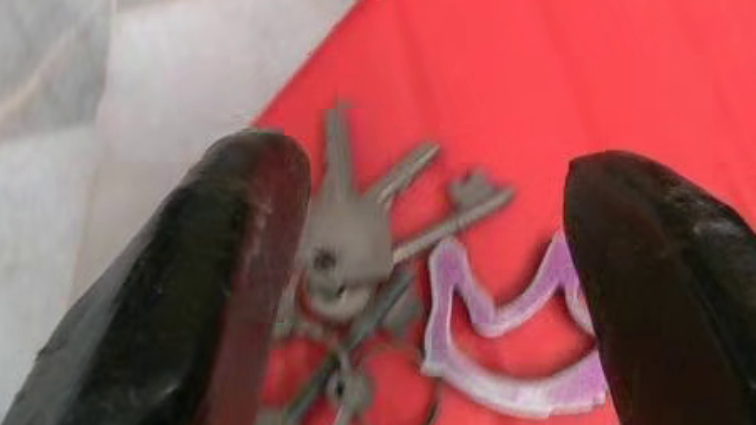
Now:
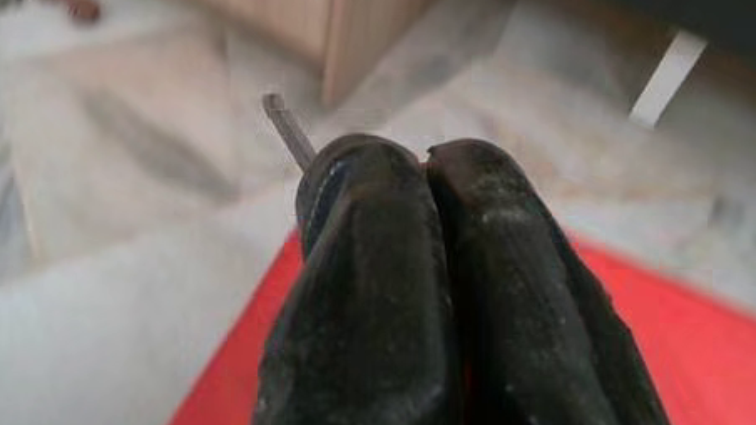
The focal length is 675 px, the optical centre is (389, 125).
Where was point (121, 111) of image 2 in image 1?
out of view
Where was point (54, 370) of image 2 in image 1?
[181, 90]
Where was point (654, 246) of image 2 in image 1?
out of view
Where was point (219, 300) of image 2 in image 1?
hidden
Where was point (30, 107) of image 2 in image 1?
out of view
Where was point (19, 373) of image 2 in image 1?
[151, 89]
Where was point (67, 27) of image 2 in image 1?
out of view
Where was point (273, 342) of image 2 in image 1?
on the gripper
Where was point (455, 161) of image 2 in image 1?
on the gripper
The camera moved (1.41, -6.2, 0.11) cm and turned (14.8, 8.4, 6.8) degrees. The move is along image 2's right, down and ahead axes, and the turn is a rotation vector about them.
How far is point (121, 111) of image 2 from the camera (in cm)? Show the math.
Same point in image 1: out of view, so can't triangulate
Depth ≈ 81.8 cm
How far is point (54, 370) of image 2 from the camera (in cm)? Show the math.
Same point in image 1: (181, 90)
Lens distortion: small
Corrected for the turn = (181, 90) rotated by (-14.8, -8.4, -6.8) degrees = (67, 303)
Shift in y = 303 - 370 = -67 px
Pixels from centre = 303 - 125 = 178 px
Depth = (focal length * move down - pixels from centre * move ahead) / shift = (675 * (-6.2) - 178 * 0.11) / (-67) = (-4185 - 19.58) / (-67) = -4204.58 / (-67) = 62.8 cm
